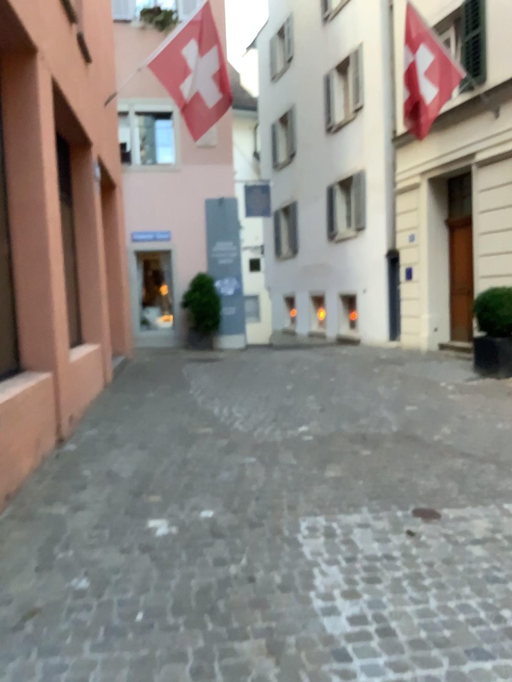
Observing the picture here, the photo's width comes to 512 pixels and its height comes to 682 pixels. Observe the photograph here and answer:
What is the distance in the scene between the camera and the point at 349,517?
3.39 metres

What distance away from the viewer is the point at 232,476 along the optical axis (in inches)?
157

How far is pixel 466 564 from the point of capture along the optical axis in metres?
2.84

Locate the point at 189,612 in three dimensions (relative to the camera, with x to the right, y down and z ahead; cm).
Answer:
(-27, 113, 231)

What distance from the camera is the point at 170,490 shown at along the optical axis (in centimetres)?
370

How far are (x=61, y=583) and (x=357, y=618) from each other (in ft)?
4.23

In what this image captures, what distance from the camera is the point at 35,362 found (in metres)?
4.47

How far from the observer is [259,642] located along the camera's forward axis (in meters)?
2.15

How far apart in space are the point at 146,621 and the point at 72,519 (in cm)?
115

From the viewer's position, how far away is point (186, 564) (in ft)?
8.92

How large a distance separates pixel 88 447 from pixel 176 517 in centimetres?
157

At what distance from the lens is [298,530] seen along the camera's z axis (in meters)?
3.17

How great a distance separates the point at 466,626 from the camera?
2309 mm

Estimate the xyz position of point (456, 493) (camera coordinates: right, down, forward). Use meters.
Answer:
(1.36, 1.08, 3.86)

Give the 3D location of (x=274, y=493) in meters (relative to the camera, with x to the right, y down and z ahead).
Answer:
(0.13, 1.04, 3.72)
